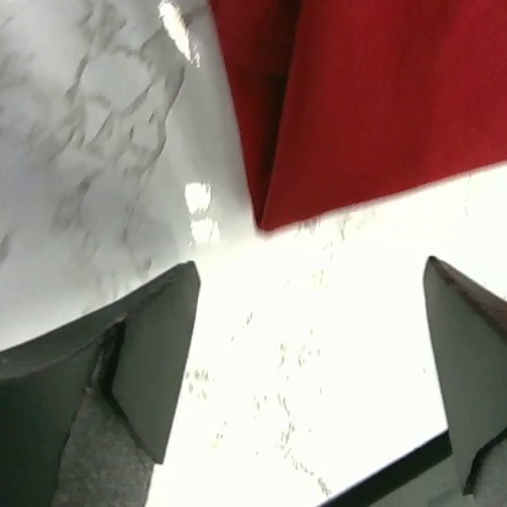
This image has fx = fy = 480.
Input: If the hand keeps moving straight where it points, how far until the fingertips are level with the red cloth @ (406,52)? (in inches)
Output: 1.4 inches
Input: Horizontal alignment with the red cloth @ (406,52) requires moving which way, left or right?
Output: right
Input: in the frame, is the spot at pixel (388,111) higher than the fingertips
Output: yes
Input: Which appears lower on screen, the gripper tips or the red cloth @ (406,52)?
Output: the gripper tips
